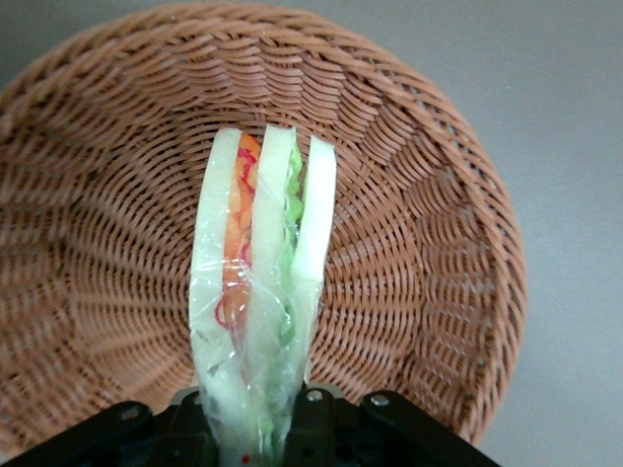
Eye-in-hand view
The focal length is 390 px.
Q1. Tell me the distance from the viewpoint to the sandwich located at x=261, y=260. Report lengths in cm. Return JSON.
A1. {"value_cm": 13.4}

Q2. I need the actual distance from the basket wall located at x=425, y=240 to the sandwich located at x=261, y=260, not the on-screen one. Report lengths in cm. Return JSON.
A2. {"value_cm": 12.5}

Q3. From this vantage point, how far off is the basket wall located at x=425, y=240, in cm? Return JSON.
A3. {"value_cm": 22.7}

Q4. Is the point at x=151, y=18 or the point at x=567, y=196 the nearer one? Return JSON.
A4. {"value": "point at x=151, y=18"}

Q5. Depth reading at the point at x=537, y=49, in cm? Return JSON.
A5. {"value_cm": 22.1}

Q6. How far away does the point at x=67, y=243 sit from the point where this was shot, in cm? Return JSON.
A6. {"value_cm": 23.1}

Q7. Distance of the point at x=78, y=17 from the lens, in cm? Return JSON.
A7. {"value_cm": 21.9}

